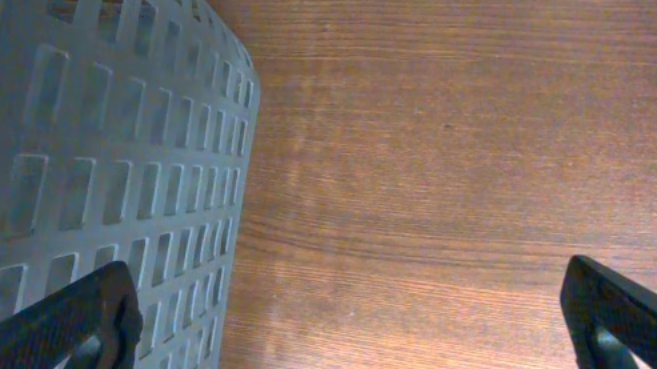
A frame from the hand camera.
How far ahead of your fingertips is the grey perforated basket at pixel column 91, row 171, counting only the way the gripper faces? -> 7.3 centimeters.
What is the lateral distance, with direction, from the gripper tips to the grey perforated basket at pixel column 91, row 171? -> Left by 10.2 centimeters.
